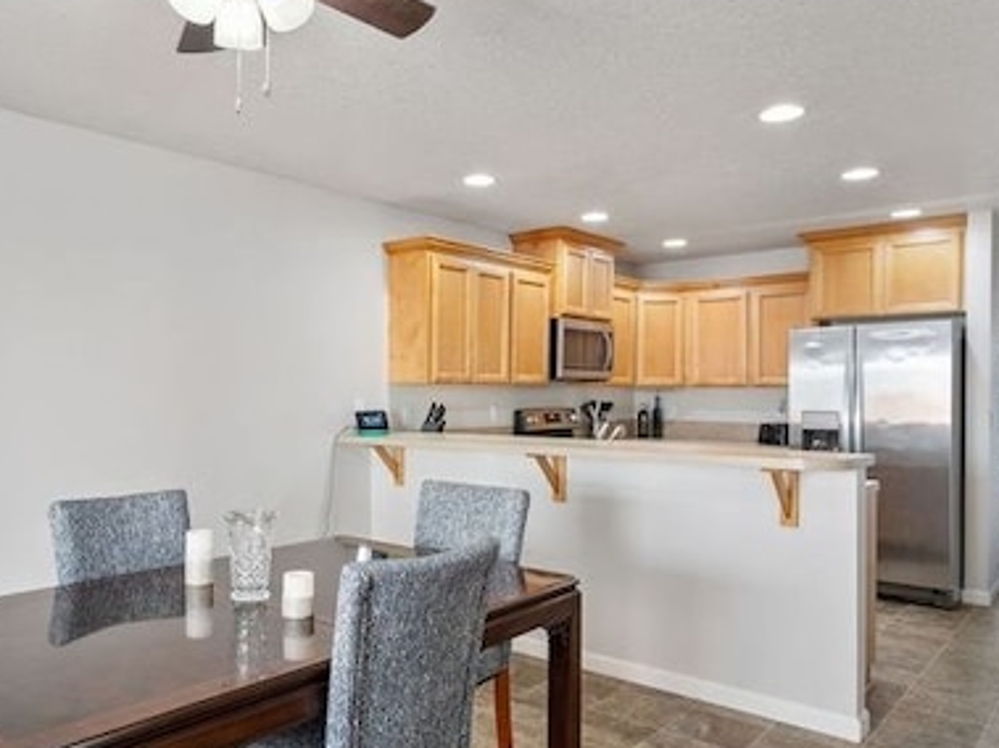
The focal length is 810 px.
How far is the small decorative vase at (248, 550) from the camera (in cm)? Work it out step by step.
Edge pixels: (248, 510), (254, 604)
Actual size ≈ 24.9 cm
Size in the image = √((254 - 248)² + (604 - 510)²) = 94 px
Distance from the camera = focal length × actual size / size in the image = 810 × 24.9 / 94 = 214.6 cm
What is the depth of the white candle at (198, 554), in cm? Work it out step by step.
Edge pixels: (200, 527), (198, 588)
Actual size ≈ 16.6 cm
Size in the image = √((200 - 198)² + (588 - 527)²) = 61 px
Distance from the camera = focal length × actual size / size in the image = 810 × 16.6 / 61 = 220.4 cm
